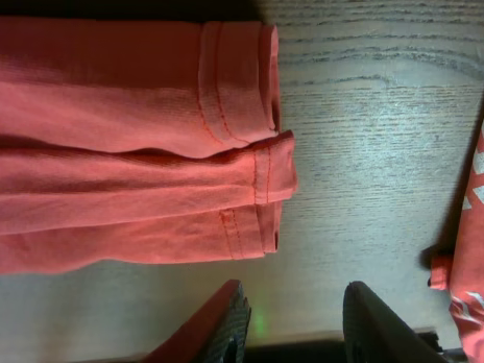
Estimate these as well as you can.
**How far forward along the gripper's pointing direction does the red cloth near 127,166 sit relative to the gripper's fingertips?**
0.052 m

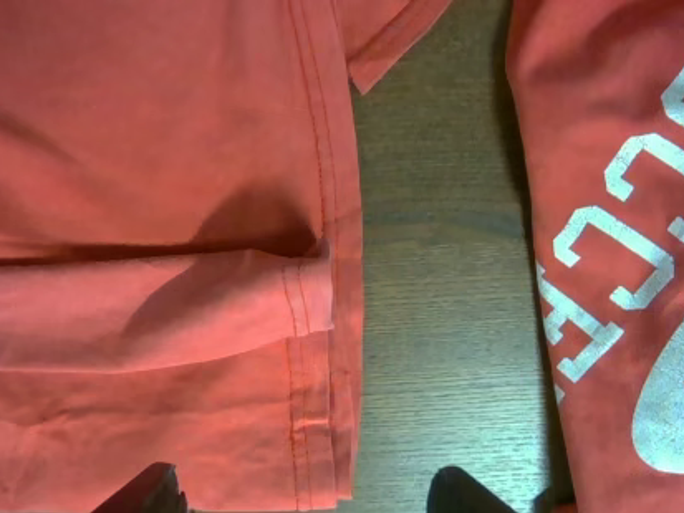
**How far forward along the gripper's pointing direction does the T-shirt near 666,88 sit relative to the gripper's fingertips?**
0.161 m

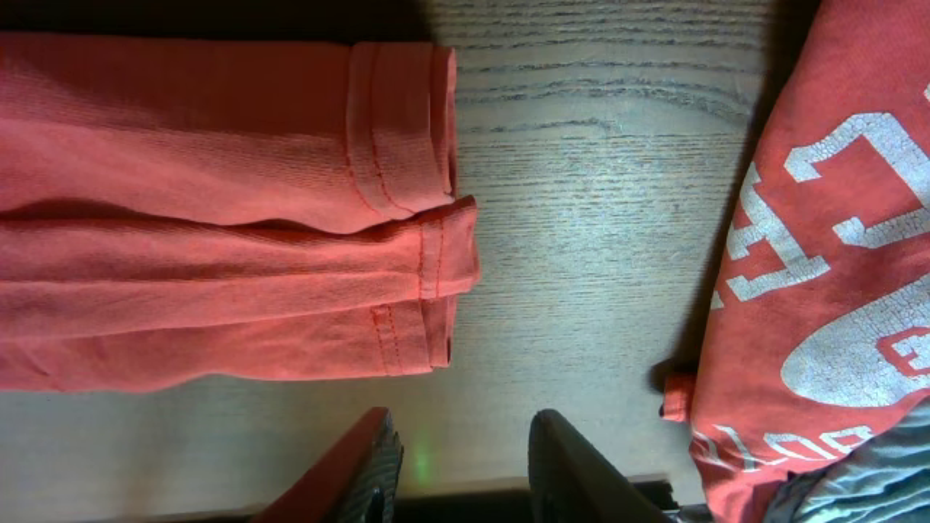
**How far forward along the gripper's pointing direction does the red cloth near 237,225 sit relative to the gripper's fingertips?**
0.054 m

